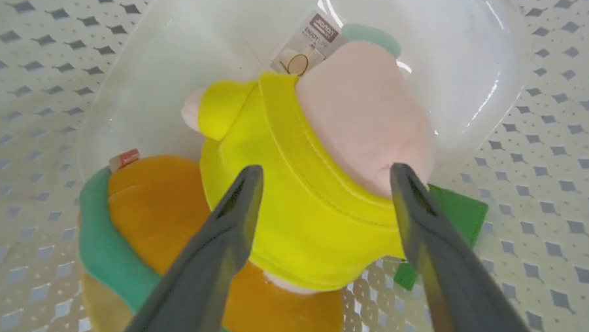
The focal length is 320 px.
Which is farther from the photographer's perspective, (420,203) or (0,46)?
(0,46)

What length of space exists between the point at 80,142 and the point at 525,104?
0.249 metres

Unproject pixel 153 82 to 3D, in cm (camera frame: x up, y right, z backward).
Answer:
(4.8, -8.2, -19.4)

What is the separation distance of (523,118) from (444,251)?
133 millimetres

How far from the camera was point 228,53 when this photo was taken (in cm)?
18.6

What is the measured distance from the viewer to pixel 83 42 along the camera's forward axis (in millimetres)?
160

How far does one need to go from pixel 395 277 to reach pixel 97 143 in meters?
0.189

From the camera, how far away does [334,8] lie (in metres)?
0.173

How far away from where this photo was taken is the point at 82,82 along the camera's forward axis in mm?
177

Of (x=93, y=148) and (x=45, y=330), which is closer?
(x=45, y=330)

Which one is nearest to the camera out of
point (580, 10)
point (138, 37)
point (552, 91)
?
point (580, 10)

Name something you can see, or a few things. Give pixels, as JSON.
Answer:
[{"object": "plush toy", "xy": [304, 215]}]

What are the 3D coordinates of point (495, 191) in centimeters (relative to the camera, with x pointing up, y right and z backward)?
(-1.3, 10.3, -15.3)

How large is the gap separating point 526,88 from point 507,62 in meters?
0.018

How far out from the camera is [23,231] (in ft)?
0.533

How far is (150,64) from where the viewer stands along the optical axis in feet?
0.623

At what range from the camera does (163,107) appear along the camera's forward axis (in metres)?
0.199

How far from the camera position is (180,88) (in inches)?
7.65
